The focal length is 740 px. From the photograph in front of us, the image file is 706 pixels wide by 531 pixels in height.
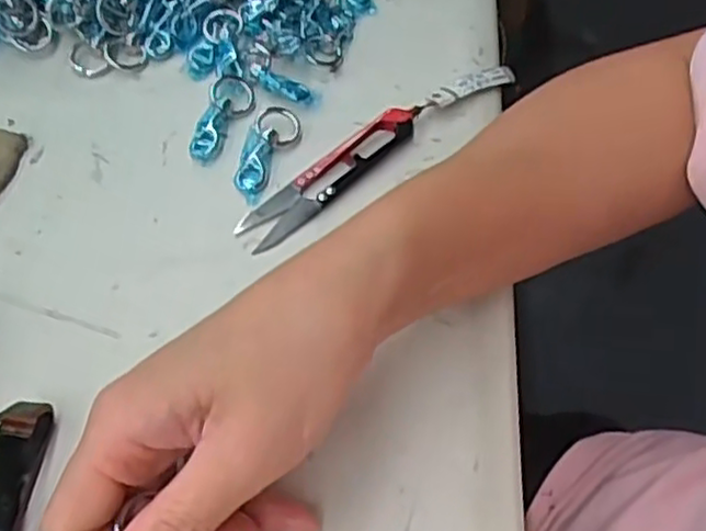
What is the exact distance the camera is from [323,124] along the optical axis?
1.251 feet

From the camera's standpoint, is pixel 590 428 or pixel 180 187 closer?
pixel 180 187

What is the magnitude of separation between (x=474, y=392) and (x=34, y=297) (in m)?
0.192

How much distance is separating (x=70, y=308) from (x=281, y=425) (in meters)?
0.146

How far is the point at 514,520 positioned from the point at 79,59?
12.68 inches

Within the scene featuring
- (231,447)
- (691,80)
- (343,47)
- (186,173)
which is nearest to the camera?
(231,447)

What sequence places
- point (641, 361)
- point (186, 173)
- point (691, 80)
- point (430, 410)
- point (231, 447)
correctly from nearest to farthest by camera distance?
point (231, 447) < point (430, 410) < point (691, 80) < point (186, 173) < point (641, 361)

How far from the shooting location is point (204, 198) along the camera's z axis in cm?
35.4

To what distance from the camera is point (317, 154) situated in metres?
0.369

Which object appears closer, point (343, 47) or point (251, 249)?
point (251, 249)

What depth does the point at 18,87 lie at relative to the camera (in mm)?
395

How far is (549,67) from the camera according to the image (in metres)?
1.546

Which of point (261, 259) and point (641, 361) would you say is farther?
point (641, 361)

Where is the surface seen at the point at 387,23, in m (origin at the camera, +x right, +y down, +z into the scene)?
(0.020, -0.139, 0.427)

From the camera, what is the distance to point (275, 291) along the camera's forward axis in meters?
0.237

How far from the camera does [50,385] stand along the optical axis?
30.1 centimetres

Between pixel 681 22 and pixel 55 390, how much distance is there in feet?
5.477

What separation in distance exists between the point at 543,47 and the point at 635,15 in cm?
20.7

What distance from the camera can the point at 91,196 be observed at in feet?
1.166

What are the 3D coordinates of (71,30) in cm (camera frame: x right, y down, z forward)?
(-15.4, -12.9, 40.7)

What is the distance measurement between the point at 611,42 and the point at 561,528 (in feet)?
4.683

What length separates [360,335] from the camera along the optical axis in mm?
229

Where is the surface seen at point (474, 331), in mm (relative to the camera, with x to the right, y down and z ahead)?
(52, 28, 317)
